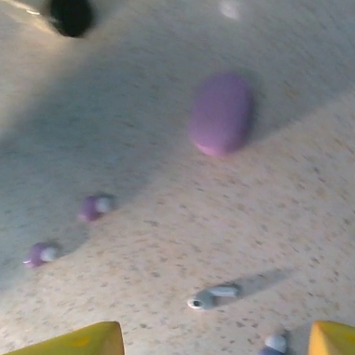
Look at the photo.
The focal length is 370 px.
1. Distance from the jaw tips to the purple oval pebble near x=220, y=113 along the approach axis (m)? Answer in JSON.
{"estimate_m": 0.185}
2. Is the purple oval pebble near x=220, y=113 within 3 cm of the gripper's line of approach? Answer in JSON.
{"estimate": true}
